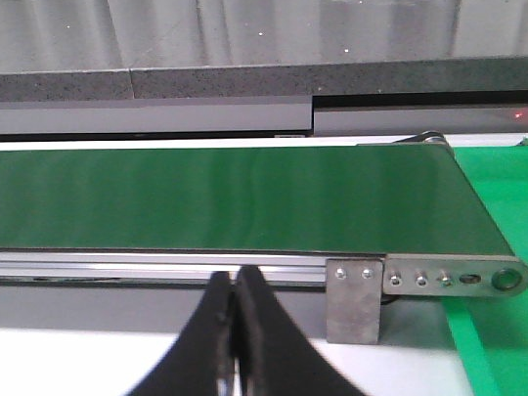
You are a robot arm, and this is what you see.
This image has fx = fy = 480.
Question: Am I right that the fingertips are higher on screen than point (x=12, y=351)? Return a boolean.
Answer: true

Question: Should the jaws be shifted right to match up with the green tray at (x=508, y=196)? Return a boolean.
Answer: true

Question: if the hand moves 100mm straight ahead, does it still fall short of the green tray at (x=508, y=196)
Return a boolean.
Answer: true

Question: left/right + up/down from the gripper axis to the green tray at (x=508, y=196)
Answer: right: 258mm, down: 111mm

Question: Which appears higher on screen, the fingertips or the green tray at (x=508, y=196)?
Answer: the green tray at (x=508, y=196)

